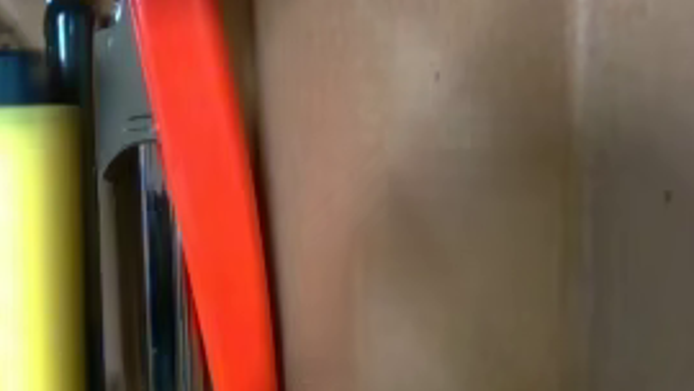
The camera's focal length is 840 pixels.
How far off is the yellow marker at column 8, row 309 from whoever took this picture in centimeters? Digits only. Answer: 13.2
How far off is the red stapler at column 199, row 207 from whoever took this picture in centimeters? Digits only. Answer: 15.0
How far off is the point at column 176, row 232 from whoever took this picture in centimeters? Digits only. Answer: 15.1
How far off is the point at column 330, row 312 from whoever took this picture in centimeters? Digits only. Answer: 14.1
How far off is the point at column 448, row 279 from whoever took this picture in centimeters? Digits only. Answer: 10.7
